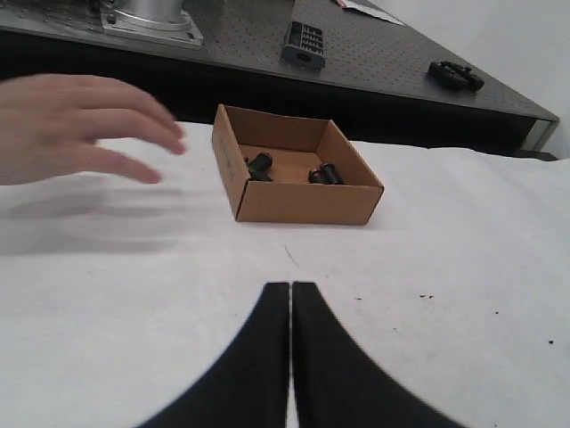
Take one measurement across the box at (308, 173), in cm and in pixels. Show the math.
Physical span ≈ 17.6 cm
Edge pixels: (217, 161), (381, 184)
Span in the image = √((381 - 217)² + (184 - 161)²) = 166 px
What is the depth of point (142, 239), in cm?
36.4
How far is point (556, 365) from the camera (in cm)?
37.9
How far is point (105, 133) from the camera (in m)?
0.312
